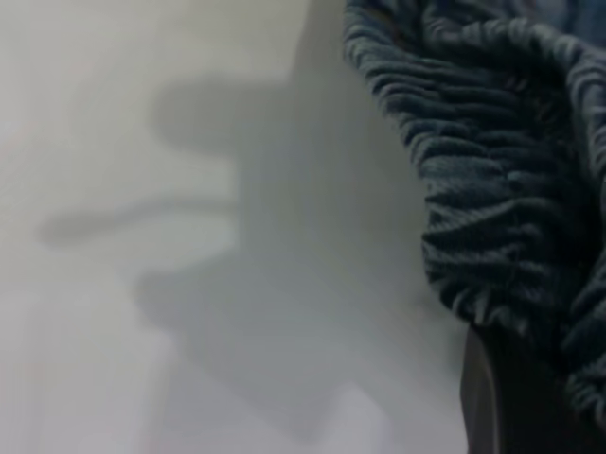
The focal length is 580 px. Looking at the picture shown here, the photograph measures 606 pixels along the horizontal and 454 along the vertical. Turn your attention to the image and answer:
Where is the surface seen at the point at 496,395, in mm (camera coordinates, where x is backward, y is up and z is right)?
(-98, -27, 31)

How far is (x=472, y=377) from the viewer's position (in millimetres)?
122

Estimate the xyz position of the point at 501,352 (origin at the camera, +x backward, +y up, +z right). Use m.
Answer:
(-0.111, -0.023, 0.036)

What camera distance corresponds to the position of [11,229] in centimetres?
21.0

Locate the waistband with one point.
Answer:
[492,188]

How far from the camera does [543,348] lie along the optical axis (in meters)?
0.114

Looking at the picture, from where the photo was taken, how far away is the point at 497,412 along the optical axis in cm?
9.3

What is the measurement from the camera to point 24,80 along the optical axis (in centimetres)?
20.9

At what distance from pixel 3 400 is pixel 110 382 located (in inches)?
1.45

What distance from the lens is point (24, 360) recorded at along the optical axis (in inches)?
8.28

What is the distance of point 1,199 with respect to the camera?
20.8cm

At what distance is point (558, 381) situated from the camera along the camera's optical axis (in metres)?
0.104

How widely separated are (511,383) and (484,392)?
1.1cm
